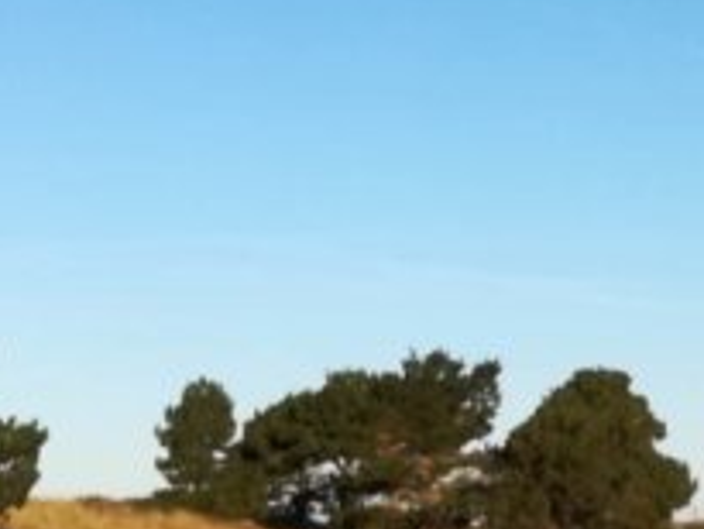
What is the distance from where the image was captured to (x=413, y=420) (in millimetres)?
46226

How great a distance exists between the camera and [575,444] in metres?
42.6

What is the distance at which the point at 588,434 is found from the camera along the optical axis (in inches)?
1687

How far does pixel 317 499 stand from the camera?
2006 inches

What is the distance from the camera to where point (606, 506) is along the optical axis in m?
42.0

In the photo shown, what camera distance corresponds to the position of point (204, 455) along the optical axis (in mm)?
56577

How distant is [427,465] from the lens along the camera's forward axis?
45886mm

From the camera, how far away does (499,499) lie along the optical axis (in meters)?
43.2

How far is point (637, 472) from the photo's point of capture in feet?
141
